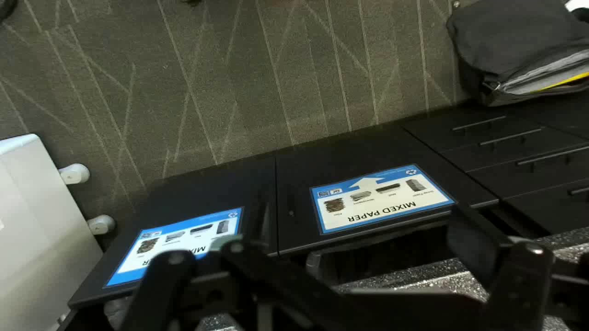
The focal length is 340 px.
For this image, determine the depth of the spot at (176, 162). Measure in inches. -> 51.8
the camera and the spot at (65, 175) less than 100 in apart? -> yep
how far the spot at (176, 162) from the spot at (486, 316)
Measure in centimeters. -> 134.0
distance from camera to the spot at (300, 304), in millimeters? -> 81
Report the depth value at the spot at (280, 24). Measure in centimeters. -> 115.1
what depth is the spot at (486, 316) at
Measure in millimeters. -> 79
